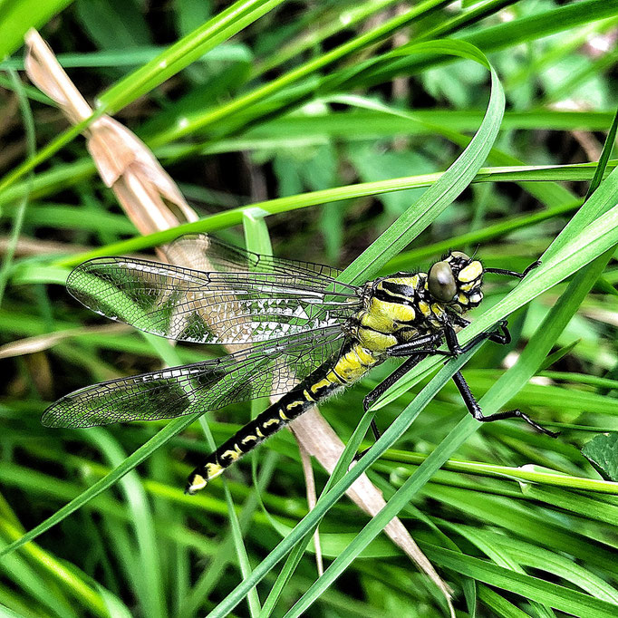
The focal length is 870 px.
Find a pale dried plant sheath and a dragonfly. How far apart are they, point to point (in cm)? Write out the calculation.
Pale dried plant sheath: pixel (170, 211), depth ≈ 11.1 cm
Dragonfly: pixel (270, 336), depth ≈ 10.1 cm
Offset across the image ≈ 2.0 cm
Depth offset = 11.1 − 10.1 = 1.0 cm
Distance = √(offset across the image² + depth offset²) = √(2.0² + 1.0²) = 2.2 cm
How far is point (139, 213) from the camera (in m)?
0.11
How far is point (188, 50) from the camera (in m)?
0.10
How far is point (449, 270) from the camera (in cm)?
9.3
